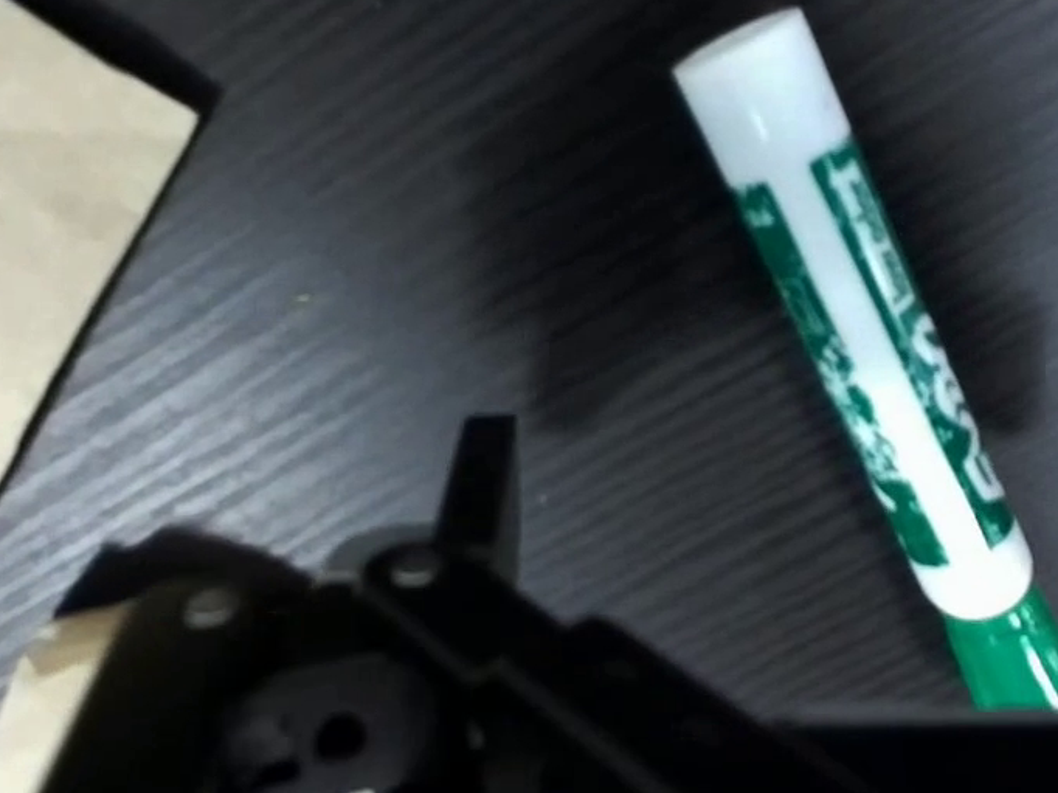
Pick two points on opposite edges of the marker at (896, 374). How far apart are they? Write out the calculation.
Real size ~ 1.7 cm
Endpoints: (833, 402), (946, 354)
Apparent size = sqrt((946 - 833)**2 + (402 - 354)**2) = 123 px
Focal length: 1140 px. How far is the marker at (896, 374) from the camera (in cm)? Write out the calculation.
Depth = focal length * real size / apparent size = 1140 * 1.7 / 123 = 15.8 cm
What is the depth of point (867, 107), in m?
0.162
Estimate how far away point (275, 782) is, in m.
0.112
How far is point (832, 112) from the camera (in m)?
0.149
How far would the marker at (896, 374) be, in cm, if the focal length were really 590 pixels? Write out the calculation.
Depth = focal length * real size / apparent size = 590 * 1.7 / 123 = 8.2 cm
